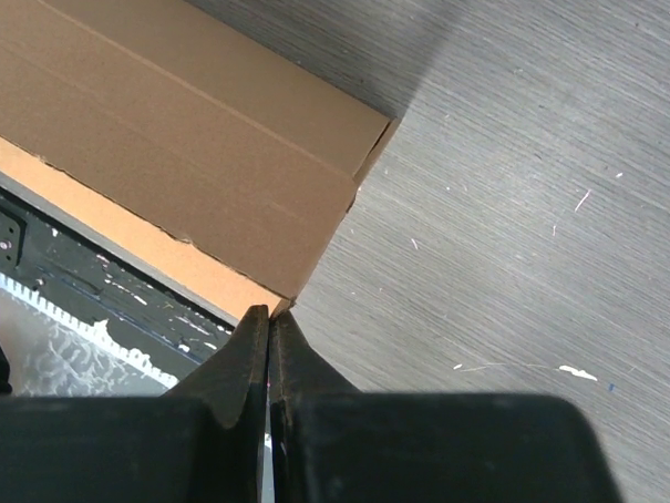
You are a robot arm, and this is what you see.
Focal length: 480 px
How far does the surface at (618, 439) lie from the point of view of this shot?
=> about 43.3 centimetres
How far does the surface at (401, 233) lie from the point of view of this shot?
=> about 38.1 centimetres
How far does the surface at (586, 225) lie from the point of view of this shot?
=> about 34.9 centimetres
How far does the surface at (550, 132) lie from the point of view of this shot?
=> about 32.4 centimetres
